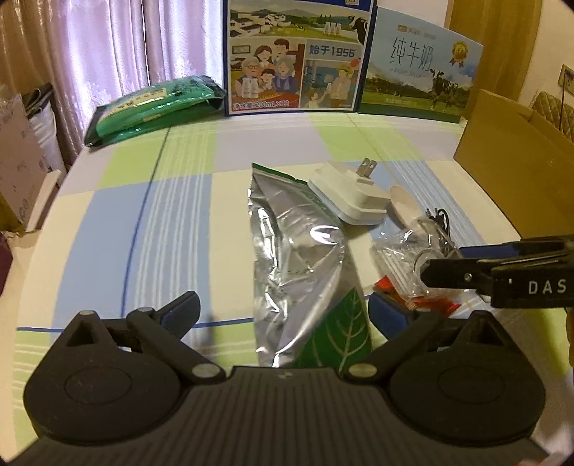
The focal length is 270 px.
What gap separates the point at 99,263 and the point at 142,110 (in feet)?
0.79

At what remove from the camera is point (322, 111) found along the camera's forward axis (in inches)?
16.38

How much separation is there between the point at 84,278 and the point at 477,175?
1.649 ft

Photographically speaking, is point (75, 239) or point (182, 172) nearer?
point (75, 239)

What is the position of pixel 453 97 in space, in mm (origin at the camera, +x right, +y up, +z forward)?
(350, 273, 424)

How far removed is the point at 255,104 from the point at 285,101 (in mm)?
48

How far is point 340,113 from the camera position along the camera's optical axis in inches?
16.66

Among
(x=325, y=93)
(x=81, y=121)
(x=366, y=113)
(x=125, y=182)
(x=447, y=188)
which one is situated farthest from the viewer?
(x=81, y=121)

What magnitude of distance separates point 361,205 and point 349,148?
161 mm

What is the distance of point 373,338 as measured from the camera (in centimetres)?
17.6

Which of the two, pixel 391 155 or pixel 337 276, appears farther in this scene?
pixel 391 155

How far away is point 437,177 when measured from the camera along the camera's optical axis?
0.32 meters

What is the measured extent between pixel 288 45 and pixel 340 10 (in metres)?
0.10

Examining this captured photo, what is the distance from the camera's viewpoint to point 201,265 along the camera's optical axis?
0.685ft

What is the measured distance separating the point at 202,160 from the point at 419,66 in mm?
402

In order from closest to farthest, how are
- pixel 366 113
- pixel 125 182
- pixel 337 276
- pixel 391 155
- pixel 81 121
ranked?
1. pixel 337 276
2. pixel 125 182
3. pixel 391 155
4. pixel 366 113
5. pixel 81 121

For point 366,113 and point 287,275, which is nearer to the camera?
point 287,275

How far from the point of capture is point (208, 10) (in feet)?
2.86

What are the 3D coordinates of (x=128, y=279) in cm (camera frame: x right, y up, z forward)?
(-12.9, -4.1, 19.2)

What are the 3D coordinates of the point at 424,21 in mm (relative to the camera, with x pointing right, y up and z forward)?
(234, 350, 301)

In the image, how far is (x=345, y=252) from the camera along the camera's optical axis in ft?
0.55

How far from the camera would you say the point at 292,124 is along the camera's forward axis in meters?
0.38

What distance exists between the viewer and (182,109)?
1.146 ft
